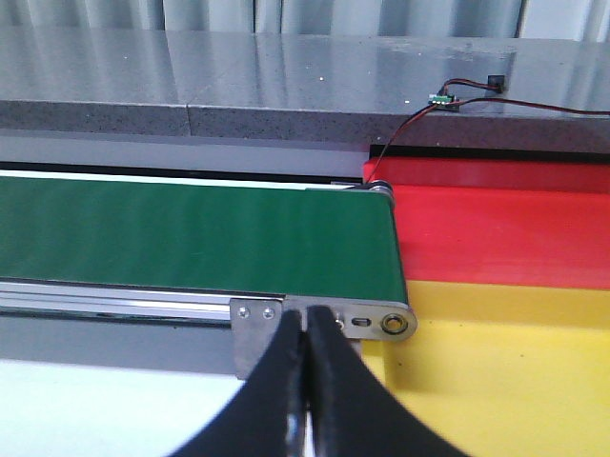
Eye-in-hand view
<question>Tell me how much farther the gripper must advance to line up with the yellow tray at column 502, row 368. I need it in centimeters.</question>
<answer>approx. 17.1 centimeters</answer>
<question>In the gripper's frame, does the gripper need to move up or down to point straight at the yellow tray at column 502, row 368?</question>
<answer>down</answer>
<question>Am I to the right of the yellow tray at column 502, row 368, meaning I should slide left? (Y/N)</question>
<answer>N</answer>
